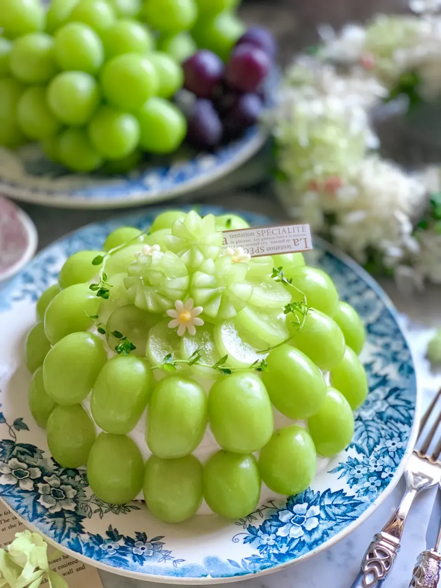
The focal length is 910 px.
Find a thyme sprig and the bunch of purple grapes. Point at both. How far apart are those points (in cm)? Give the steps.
Thyme sprig: at (216, 366), depth: about 36.3 cm
Bunch of purple grapes: at (228, 88), depth: about 55.9 cm
Gap in the image plane: about 15.5 cm
Depth gap = 55.9 - 36.3 = 19.6 cm
Total distance = sqrt(gap in the image plane^2 + depth gap^2) = sqrt(15.5^2 + 19.6^2) = 25.0 cm
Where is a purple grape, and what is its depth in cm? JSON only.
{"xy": [204, 126], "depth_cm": 53.8}
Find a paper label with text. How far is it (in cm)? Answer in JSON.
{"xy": [269, 240], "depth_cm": 39.6}
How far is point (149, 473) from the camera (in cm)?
37.0
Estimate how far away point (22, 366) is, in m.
0.423
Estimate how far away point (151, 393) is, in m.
0.368
